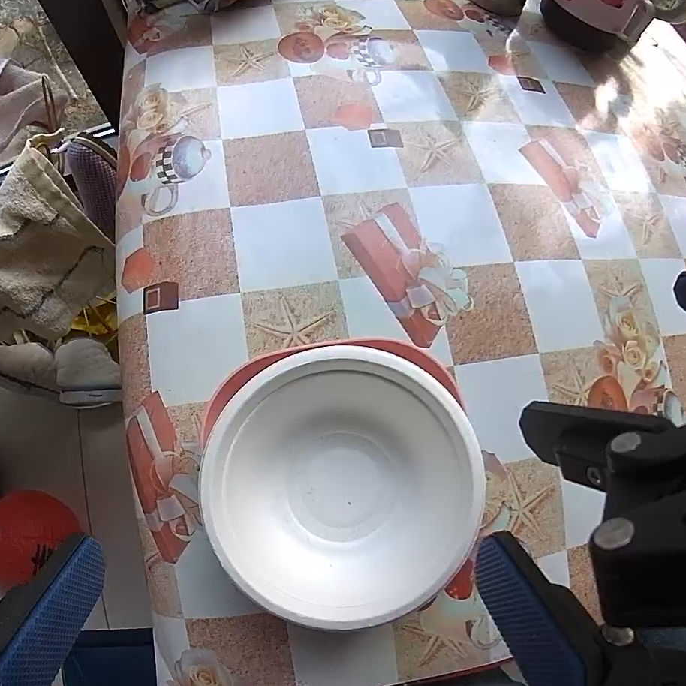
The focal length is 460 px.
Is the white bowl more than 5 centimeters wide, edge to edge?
Yes.
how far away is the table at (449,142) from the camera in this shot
28.0 centimeters.
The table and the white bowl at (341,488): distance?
25.4 centimeters.
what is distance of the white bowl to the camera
23.2 centimeters.
